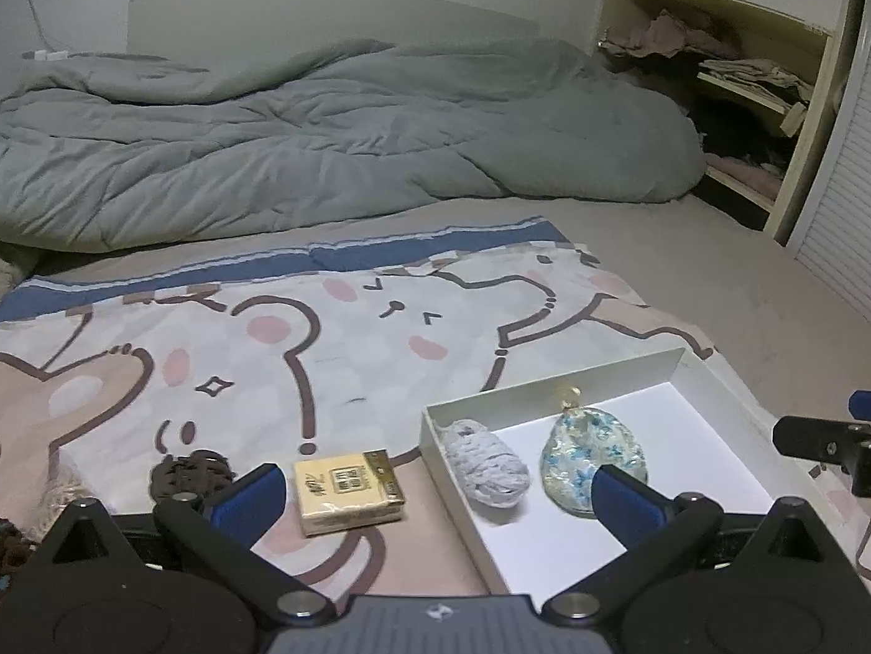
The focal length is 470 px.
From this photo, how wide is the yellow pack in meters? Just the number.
0.075
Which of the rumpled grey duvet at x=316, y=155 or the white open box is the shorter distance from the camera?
white open box
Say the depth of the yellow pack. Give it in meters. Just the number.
0.314
